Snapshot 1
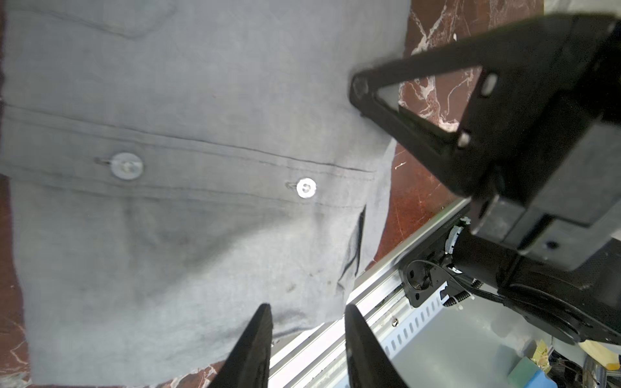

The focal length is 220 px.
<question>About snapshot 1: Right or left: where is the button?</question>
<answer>Left</answer>
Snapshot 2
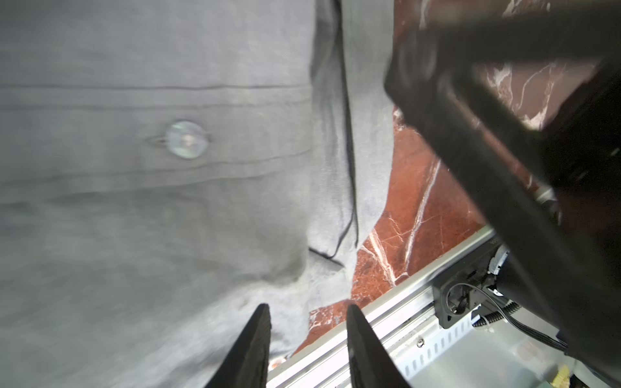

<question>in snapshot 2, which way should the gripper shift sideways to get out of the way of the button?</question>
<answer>Right</answer>
